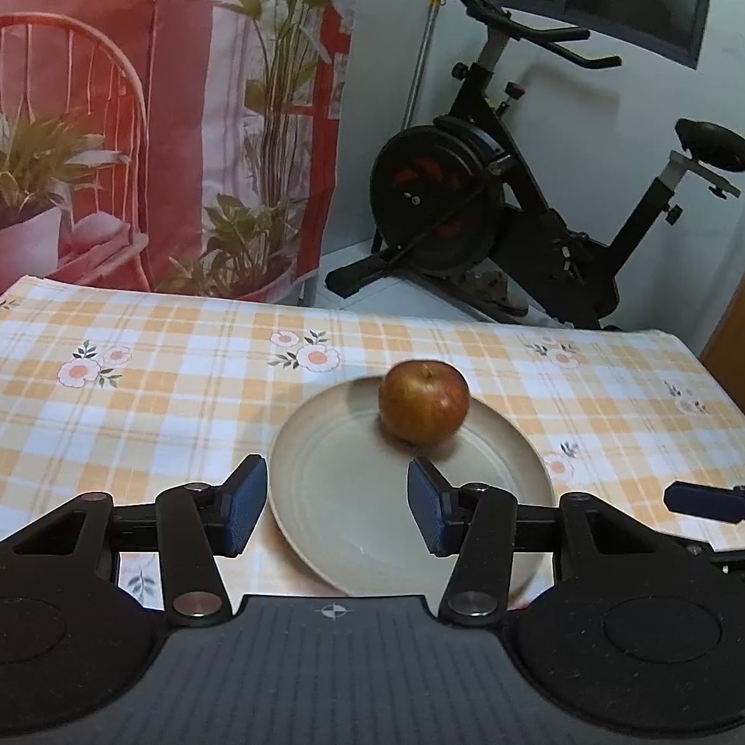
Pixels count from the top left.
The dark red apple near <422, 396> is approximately 0.07 m in width.
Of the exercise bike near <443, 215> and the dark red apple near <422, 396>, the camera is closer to the dark red apple.
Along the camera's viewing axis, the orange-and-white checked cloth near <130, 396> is 0.35 m out.
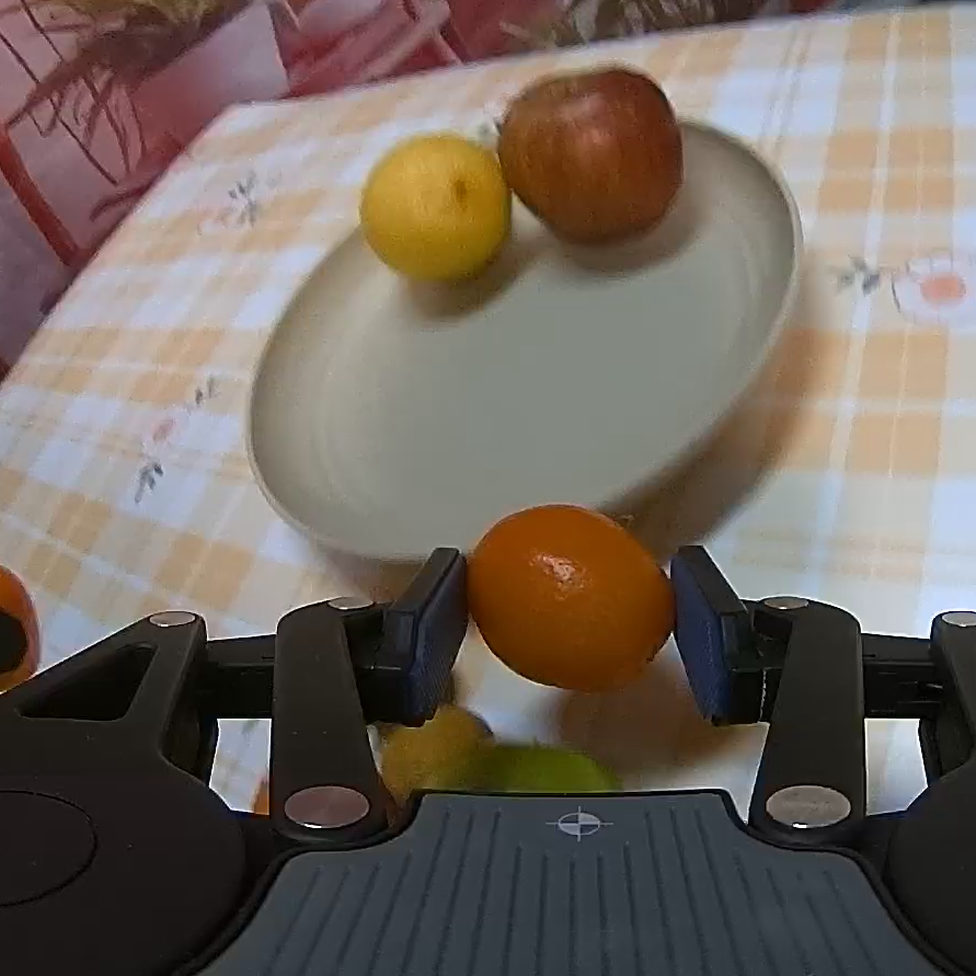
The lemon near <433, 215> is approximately 0.06 m in width.
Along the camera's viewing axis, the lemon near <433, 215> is 0.28 m out.
